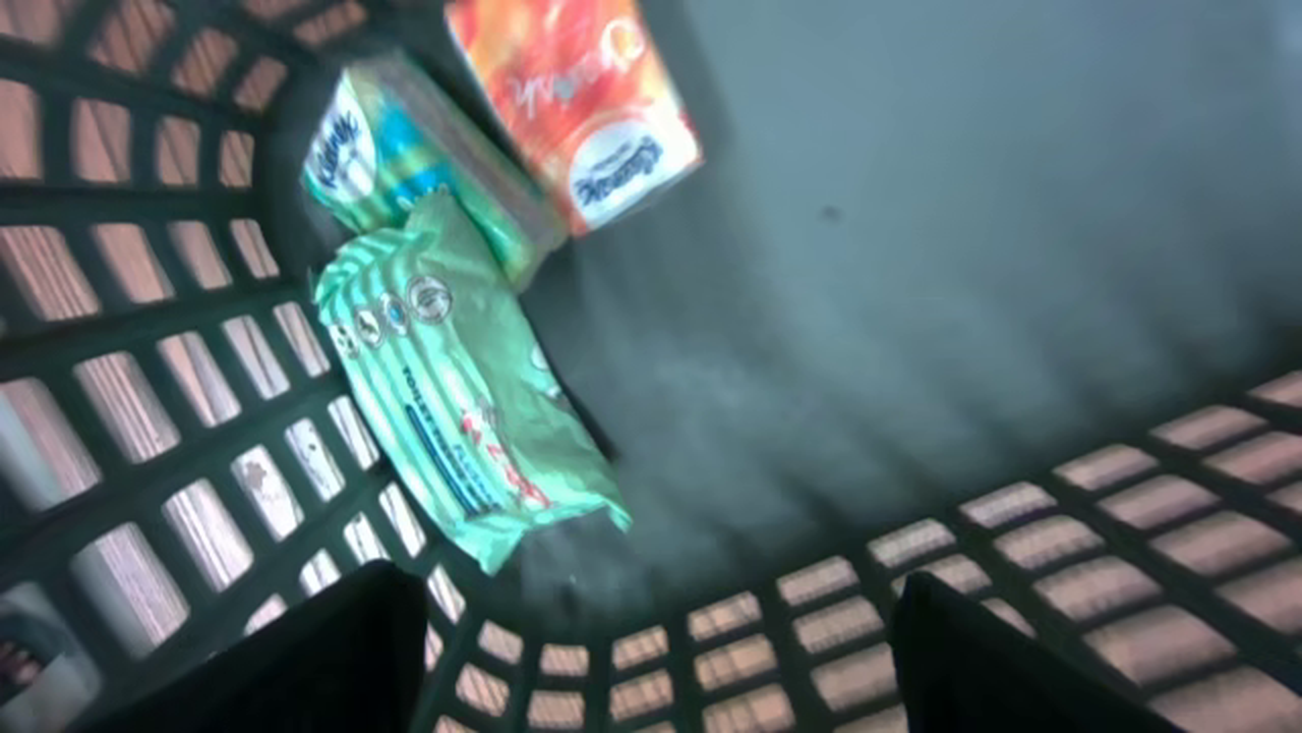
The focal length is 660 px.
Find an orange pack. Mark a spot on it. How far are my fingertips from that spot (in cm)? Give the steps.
Where the fingertips would meet: at (647, 602), depth ≈ 9.5 cm
Orange pack: at (580, 102), depth ≈ 19.9 cm
Ahead = object depth - fingertip depth = 19.9 - 9.5 = 10.4 cm
Right of the fingertips ≈ -2.1 cm
Down from the fingertips ≈ -11.4 cm
Distance = √(ahead² + right² + down²) = √(10.4² + (-2.1)² + (-11.4)²) = 15.6 cm
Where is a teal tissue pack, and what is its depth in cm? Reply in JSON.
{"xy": [377, 151], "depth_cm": 19.4}
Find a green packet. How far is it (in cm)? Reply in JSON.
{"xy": [458, 387], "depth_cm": 19.8}
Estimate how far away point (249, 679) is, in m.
0.061
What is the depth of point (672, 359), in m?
0.244
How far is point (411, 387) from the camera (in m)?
0.208
